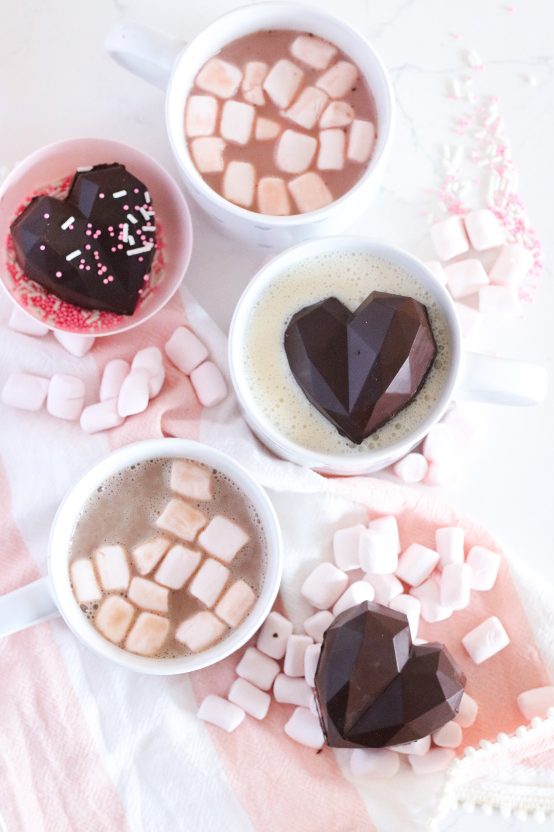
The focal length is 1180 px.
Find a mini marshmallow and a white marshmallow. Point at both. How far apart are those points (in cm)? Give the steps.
Mini marshmallow: at (200, 630), depth ~ 43.8 cm
White marshmallow: at (325, 586), depth ~ 46.2 cm
Difference across the image ~ 4.9 cm
Depth difference = 46.2 - 43.8 = 2.4 cm
Total distance = sqrt(difference across the image**2 + depth difference**2) = sqrt(4.9**2 + 2.4**2) = 5.5 cm
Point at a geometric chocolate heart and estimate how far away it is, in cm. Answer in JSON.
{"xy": [361, 359], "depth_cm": 40.7}
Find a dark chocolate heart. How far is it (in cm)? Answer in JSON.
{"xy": [91, 240], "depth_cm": 45.4}
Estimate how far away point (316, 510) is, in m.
0.469
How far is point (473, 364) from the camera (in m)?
0.411
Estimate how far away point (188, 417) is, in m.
0.478
